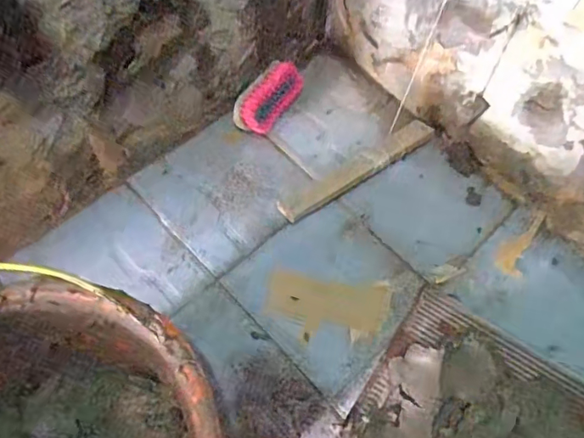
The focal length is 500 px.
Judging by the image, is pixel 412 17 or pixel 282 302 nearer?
pixel 282 302

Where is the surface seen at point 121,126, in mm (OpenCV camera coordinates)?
(-219, -120, 650)

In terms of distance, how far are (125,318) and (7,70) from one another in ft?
0.935

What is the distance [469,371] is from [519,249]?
20.2cm

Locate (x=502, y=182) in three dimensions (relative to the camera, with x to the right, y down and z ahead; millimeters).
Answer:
(305, -52, 731)

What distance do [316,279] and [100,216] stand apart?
0.300m

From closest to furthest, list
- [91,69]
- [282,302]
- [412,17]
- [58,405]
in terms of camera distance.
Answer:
[58,405], [91,69], [282,302], [412,17]

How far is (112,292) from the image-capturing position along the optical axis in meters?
0.417

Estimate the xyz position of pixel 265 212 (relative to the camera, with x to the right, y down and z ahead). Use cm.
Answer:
(-3.6, -0.9, 68.7)

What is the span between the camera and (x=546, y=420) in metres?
0.541

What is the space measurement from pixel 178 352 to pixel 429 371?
30.6 centimetres

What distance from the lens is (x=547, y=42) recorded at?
22.58 inches

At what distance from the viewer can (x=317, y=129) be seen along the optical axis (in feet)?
2.473

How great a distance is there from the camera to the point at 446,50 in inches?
26.97

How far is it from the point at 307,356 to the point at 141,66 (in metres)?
0.406

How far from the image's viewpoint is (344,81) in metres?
0.808

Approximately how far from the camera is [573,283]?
0.665 meters

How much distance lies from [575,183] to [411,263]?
22.8 centimetres

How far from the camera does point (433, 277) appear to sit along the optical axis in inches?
26.11

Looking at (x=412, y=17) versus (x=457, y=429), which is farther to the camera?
(x=412, y=17)

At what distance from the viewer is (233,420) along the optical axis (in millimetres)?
561

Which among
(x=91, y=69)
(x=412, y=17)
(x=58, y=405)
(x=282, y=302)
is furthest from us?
(x=412, y=17)

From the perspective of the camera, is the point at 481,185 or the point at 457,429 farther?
the point at 481,185
